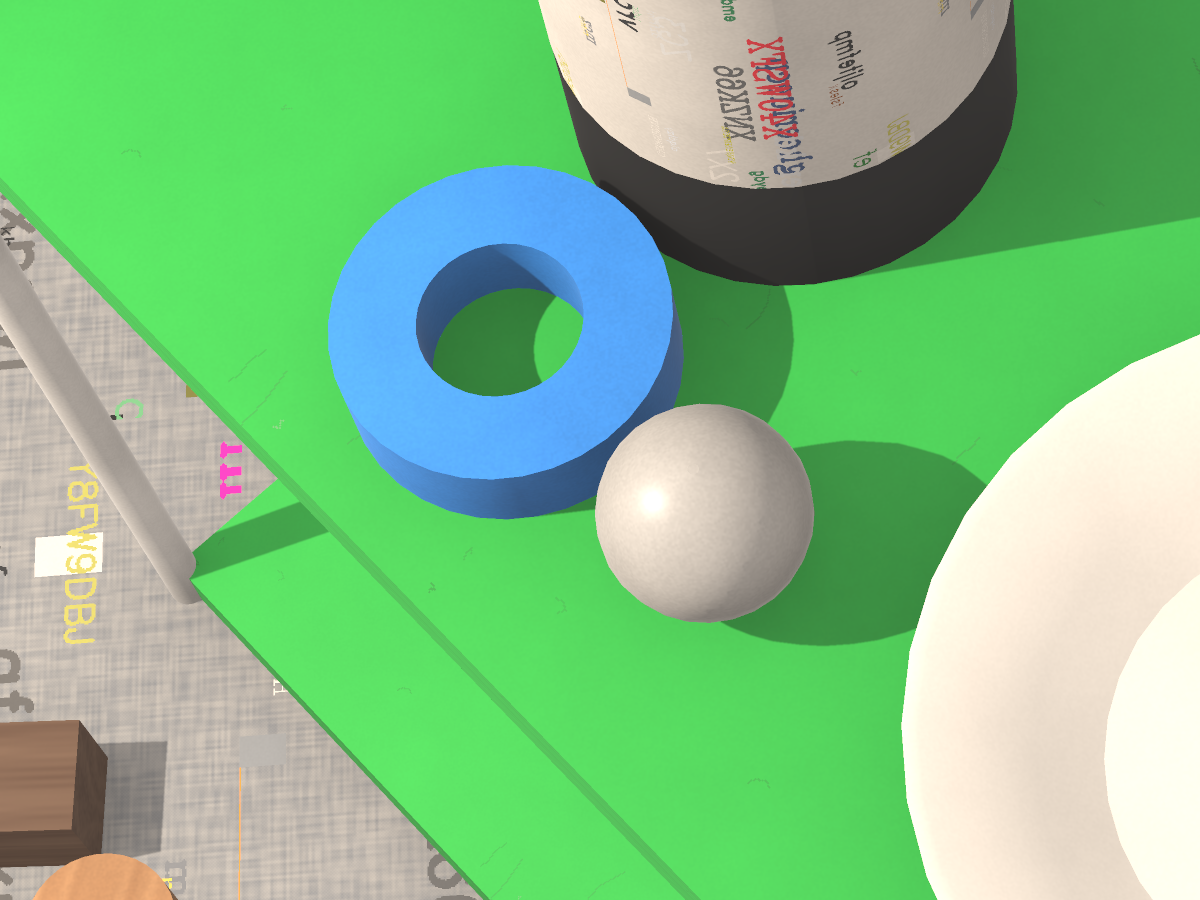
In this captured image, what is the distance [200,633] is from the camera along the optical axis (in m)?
1.05

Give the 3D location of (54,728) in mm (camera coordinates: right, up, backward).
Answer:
(-151, -77, -1008)

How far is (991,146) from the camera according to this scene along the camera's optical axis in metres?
0.70

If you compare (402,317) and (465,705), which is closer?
(402,317)

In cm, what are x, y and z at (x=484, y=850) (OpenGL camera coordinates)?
(-3.2, -10.9, -99.4)

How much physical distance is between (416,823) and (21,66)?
0.32 meters

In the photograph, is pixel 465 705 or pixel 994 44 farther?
pixel 465 705

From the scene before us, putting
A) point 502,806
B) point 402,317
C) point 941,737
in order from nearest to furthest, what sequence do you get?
point 941,737 < point 402,317 < point 502,806

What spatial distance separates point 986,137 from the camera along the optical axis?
69.2 cm

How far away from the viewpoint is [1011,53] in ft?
2.27

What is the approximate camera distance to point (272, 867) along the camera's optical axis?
101.7cm

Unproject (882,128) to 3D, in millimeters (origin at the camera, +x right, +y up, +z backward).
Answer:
(51, 58, -655)

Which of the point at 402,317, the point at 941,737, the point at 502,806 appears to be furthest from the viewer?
the point at 502,806

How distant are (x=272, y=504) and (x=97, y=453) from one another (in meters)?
0.10

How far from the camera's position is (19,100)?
74.2 cm

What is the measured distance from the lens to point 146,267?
2.369ft

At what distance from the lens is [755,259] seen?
0.69 meters

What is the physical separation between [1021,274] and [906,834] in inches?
4.48

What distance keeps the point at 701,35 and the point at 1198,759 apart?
0.16 m

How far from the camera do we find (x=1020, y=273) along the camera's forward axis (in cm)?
69.7

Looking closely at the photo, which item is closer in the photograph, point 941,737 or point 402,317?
point 941,737

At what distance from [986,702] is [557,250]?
121mm
